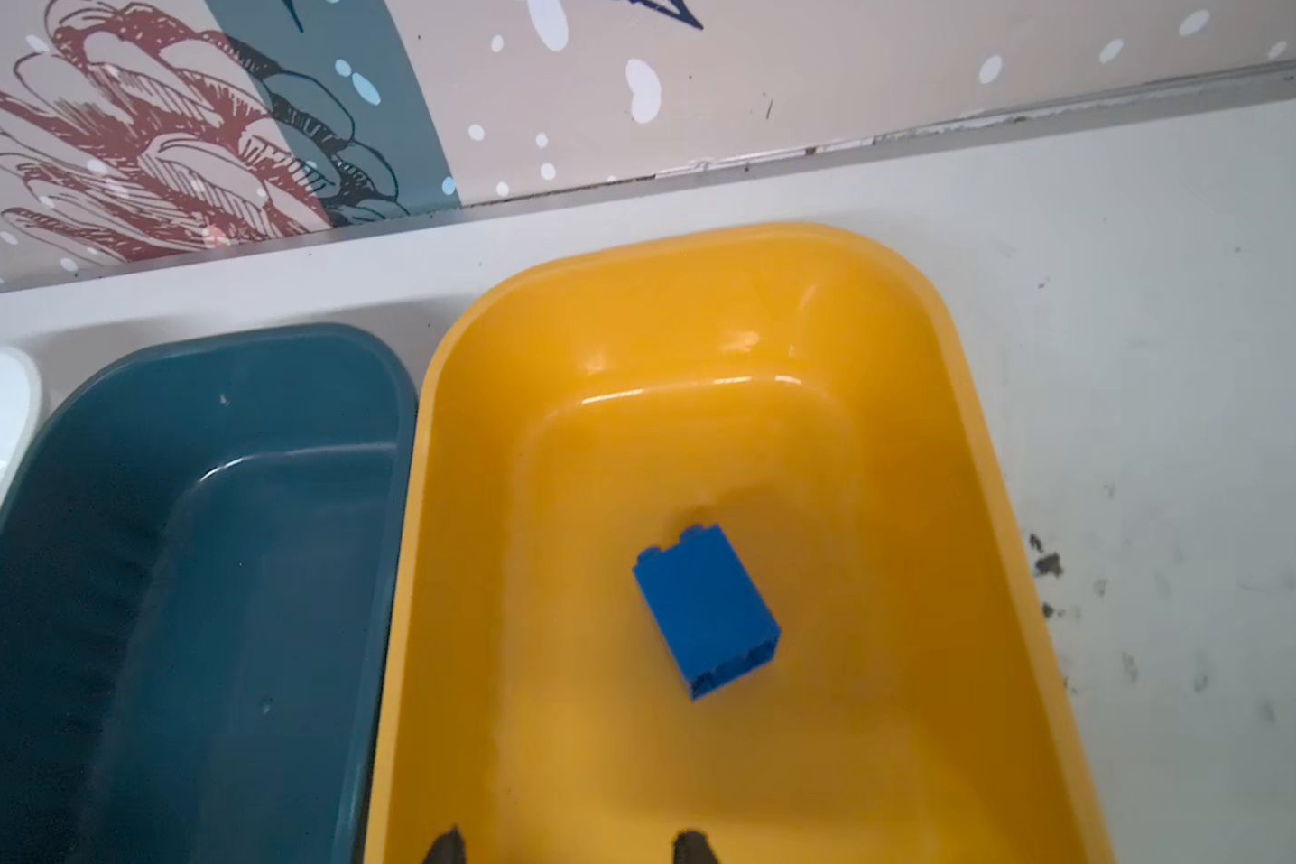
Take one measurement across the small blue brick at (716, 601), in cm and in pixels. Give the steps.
True size ≈ 3.1 cm
Opposite edges: (660, 629), (753, 583)
Size in pixels = √((753 - 660)² + (629 - 583)²) = 104 px
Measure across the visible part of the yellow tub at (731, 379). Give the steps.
True size ≈ 16.4 cm
Opposite edges: (397, 591), (1058, 672)
Size in pixels = √((1058 - 397)² + (672 - 591)²) = 666 px
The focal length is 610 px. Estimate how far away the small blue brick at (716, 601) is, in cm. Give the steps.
Depth = focal length × true size / size in pixels = 610 × 3.1 / 104 = 18.2 cm
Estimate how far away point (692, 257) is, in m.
0.207
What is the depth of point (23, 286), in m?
0.441
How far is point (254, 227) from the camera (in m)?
0.390
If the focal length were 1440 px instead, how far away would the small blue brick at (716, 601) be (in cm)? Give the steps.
Depth = focal length × true size / size in pixels = 1440 × 3.1 / 104 = 42.9 cm
